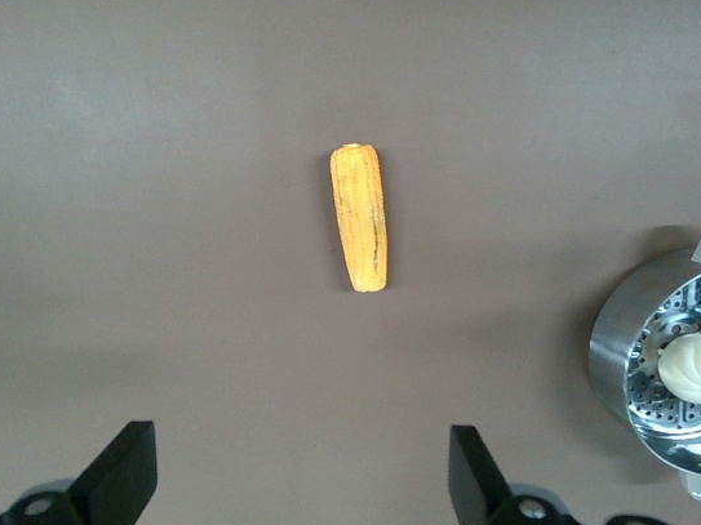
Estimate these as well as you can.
From this vantage point, how far off is the surface at (594, 219)? About 22.1 inches from the camera.
Tell me how far into the scene the surface at (227, 404) sits, measured from the camera. Maybe 23.3 inches.
In terms of depth, which comes first from the camera: the surface at (36, 179) or the surface at (173, 490)? I'd say the surface at (36, 179).
camera to the surface at (675, 155) distance pls 21.6 inches, roughly.
From where this photo was taken, how far away is the surface at (522, 324)? About 23.0 inches.
Need depth of the surface at (190, 453) from the camera. It's 23.8 inches away.
The surface at (227, 404) and the surface at (36, 179): distance? That's roughly 13.0 inches.
